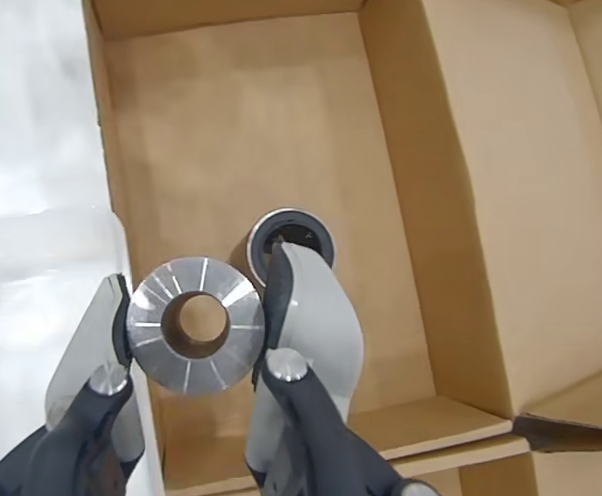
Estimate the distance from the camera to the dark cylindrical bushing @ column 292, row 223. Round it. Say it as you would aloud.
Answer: Twenty-three centimetres
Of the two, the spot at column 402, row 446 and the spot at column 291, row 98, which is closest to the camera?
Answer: The spot at column 402, row 446
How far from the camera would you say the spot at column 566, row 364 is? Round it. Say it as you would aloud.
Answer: Twenty-nine centimetres
